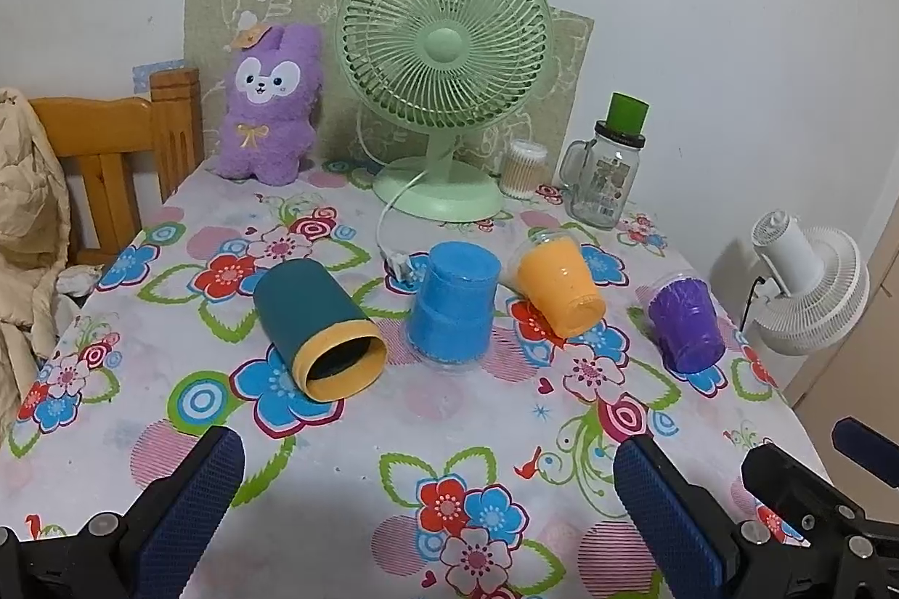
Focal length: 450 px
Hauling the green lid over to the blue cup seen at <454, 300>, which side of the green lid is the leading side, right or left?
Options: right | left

left

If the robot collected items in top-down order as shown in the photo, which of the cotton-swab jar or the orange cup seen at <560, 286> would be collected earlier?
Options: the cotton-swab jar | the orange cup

the cotton-swab jar

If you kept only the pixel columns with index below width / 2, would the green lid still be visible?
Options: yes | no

no

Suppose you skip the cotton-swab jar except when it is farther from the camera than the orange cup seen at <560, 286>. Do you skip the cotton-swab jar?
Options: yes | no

no

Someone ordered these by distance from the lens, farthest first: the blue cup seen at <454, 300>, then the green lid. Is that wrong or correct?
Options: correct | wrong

wrong

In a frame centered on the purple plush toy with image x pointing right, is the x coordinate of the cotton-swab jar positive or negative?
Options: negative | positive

positive

